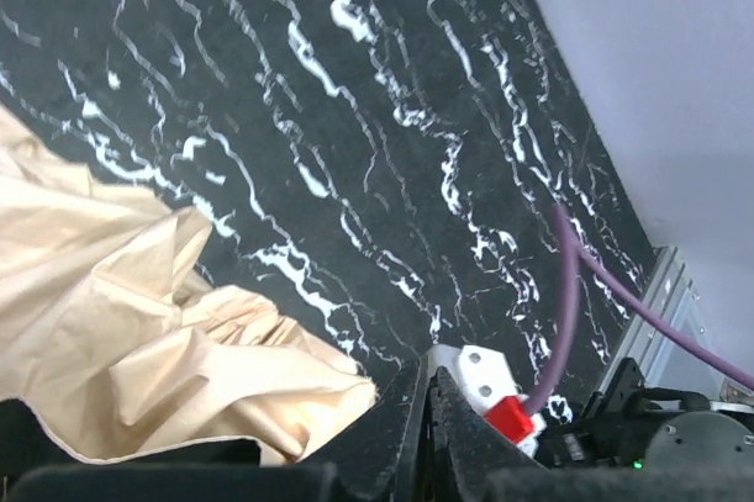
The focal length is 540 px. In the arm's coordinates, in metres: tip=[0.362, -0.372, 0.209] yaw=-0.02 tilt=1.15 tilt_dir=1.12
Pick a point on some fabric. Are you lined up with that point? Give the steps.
Fabric: at (78, 326)
Where the gripper would land if lowered vertically: (281, 362)
Offset right in the image ~ -0.063 m
Offset up in the image ~ 0.014 m
Image right, in the arm's axes = (cos(yaw), sin(yaw)) = (cos(-0.02), sin(-0.02)) = (1.000, -0.020)
Image up, in the arm's axes = (-sin(yaw), cos(yaw)) = (0.020, 1.000)
Move = offset right * image right + offset up * image up = -0.063 * (1.000, -0.020) + 0.014 * (0.020, 1.000) = (-0.063, 0.015) m
New position = tip + move = (0.362, -0.372) + (-0.063, 0.015) = (0.299, -0.357) m
Length of the move = sqrt((-0.063)**2 + 0.015**2) = 0.065 m
Lined up (within 0.02 m)? 0.065 >= 0.02, so no
